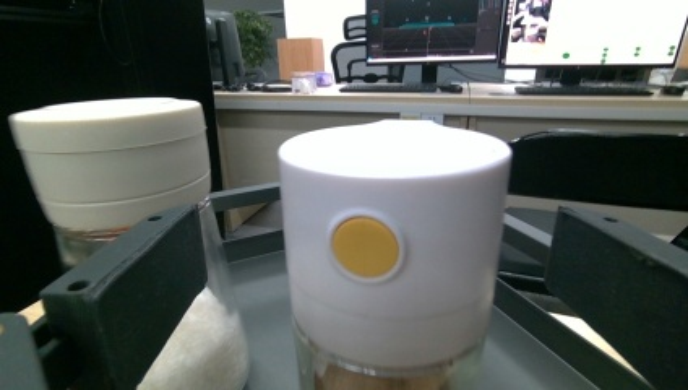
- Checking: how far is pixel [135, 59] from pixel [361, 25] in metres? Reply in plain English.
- Going straight from pixel [135, 59] to pixel [361, 25] covers 1.45 m.
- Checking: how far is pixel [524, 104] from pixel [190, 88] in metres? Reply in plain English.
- Going straight from pixel [524, 104] to pixel [190, 88] covers 1.28 m.
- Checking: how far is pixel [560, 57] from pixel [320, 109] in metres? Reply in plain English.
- Going straight from pixel [560, 57] to pixel [320, 109] covers 1.02 m.
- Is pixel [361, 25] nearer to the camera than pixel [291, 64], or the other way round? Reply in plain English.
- Between pixel [291, 64] and pixel [361, 25], the one closer to the camera is pixel [361, 25].
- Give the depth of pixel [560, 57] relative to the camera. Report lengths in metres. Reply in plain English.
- The depth at pixel [560, 57] is 1.44 m.
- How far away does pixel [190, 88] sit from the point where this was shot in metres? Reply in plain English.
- The camera's distance to pixel [190, 88] comes out to 1.41 m.
